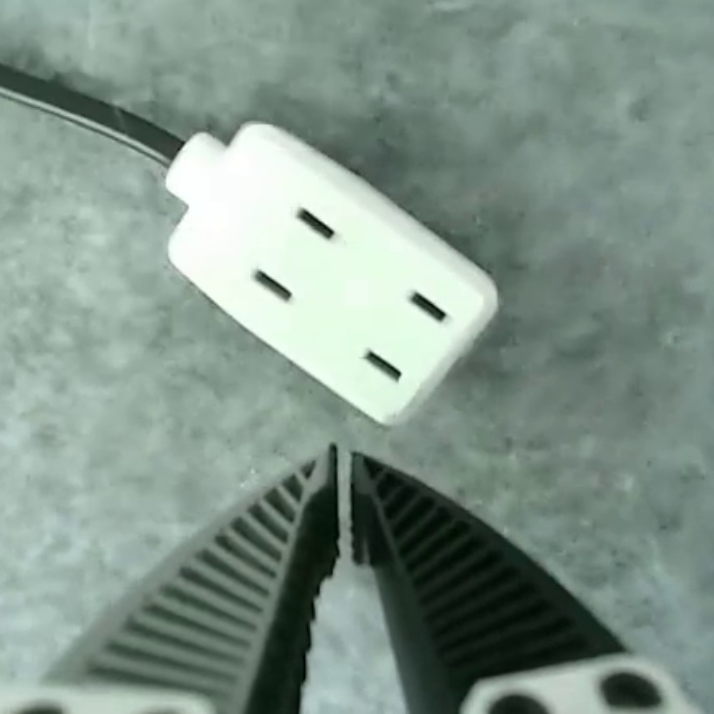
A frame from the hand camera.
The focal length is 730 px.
[request] Jaw opening for the white outlet block? (Unit: cm)
[reply] 2.9 cm
[request] Report the depth value at the white outlet block.
A: 6.3 cm
B: 35.1 cm
C: 19.8 cm
D: 11.1 cm
[reply] D
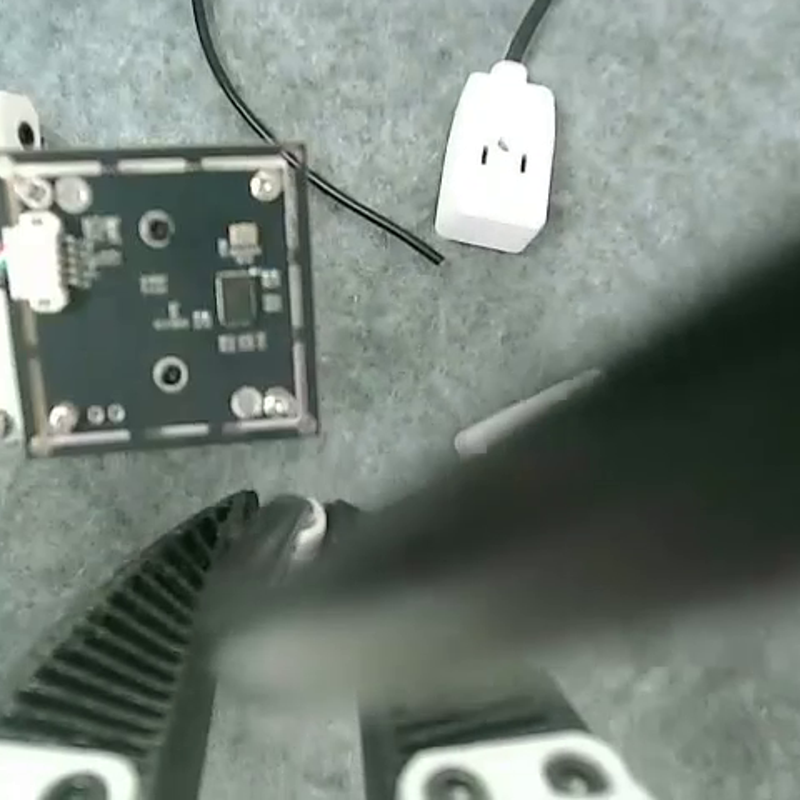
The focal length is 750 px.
[request] Jaw opening for the white socket?
A: 3.2 cm
B: 1.9 cm
C: 1.2 cm
[reply] A
[request] Report the depth value at the white socket.
A: 38.0 cm
B: 22.8 cm
C: 63.3 cm
[reply] B
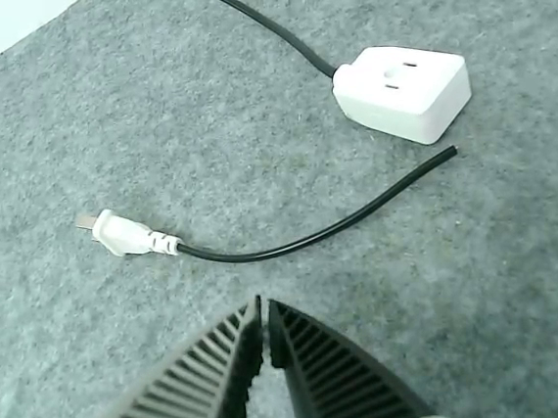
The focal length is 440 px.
[request] Jaw opening for the white outlet socket?
A: 1.3 cm
B: 3.2 cm
C: 2.0 cm
[reply] B
[request] Report the depth value at the loose two-prong plug.
A: 20.6 cm
B: 32.2 cm
C: 8.5 cm
D: 13.2 cm
[reply] A
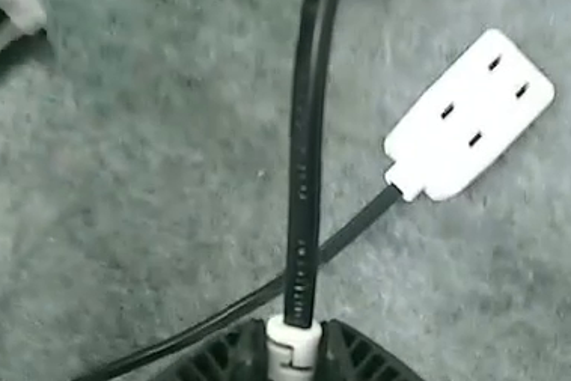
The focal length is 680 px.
[request] Report the depth value at the white outlet socket.
A: 22.6 cm
B: 38.1 cm
[reply] A
